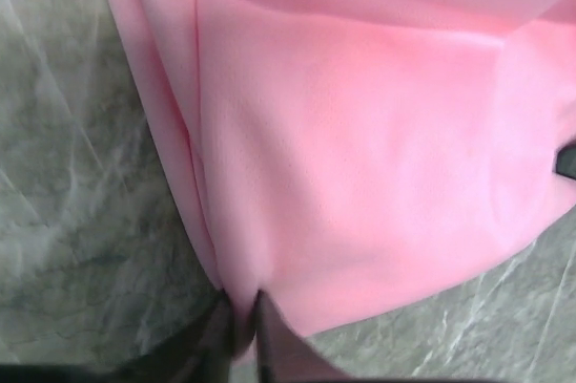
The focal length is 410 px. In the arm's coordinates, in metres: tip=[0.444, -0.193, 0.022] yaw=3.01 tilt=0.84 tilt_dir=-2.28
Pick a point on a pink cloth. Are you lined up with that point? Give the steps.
Pink cloth: pixel (358, 145)
Where the gripper would land, going straight down: (235, 294)
Gap right in the picture ≈ 0.044 m
Gap up in the picture ≈ 0.055 m
Picture right, in the arm's axes = (cos(yaw), sin(yaw)) = (cos(3.01), sin(3.01)) = (-0.991, 0.131)
Picture up, in the arm's axes = (-sin(yaw), cos(yaw)) = (-0.131, -0.991)
Move = gap right × picture right + gap up × picture up = 0.044 × (-0.991, 0.131) + 0.055 × (-0.131, -0.991) = (-0.051, -0.049) m
Target = tip + move = (0.444, -0.193) + (-0.051, -0.049) = (0.393, -0.242) m
Length of the move = √((-0.051)² + (-0.049)²) = 0.071 m
Lined up (within 0.02 m)? 0.071 ≥ 0.02, so no
